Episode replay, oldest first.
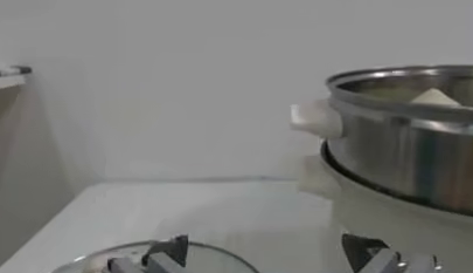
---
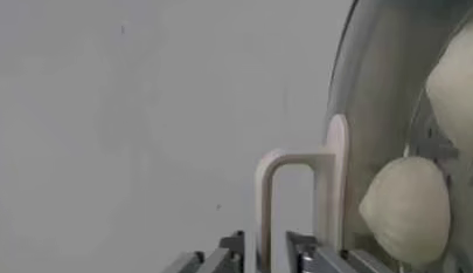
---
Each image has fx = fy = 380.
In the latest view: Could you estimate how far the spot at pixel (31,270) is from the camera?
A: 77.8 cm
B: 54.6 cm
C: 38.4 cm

B

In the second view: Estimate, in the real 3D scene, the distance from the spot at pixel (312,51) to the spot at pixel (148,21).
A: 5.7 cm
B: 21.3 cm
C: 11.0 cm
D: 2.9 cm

B

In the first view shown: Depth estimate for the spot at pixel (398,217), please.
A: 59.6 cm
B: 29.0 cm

B

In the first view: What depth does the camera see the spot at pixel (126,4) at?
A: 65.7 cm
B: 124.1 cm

A

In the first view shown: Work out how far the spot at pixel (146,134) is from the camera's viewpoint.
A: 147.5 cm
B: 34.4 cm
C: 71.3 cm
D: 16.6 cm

C

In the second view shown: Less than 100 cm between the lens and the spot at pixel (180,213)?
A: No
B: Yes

B

